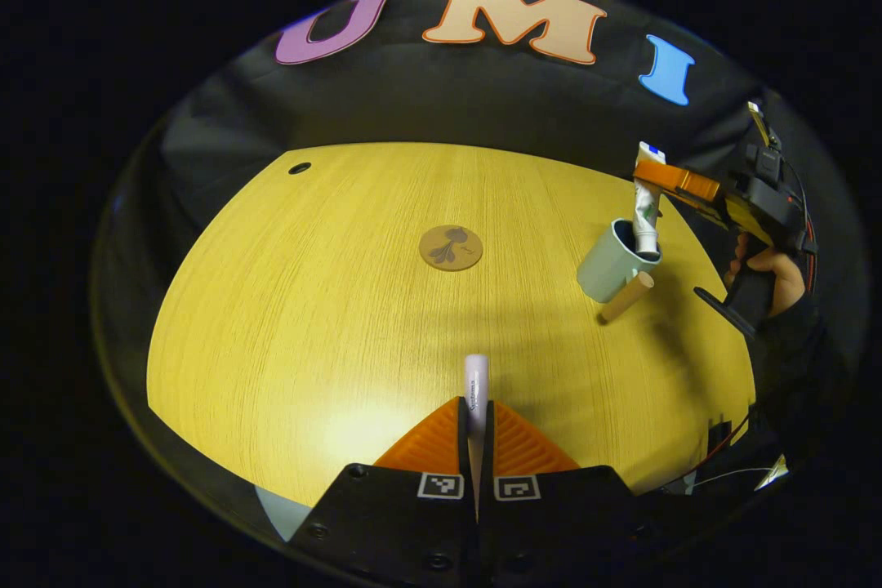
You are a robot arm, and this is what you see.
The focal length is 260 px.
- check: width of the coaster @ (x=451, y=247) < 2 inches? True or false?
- false
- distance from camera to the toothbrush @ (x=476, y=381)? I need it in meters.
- Roughly 0.143 meters.
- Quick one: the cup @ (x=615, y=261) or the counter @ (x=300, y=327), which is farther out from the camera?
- The cup is deeper.
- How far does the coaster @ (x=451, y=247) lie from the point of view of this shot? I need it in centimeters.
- Approximately 33.9 centimeters.
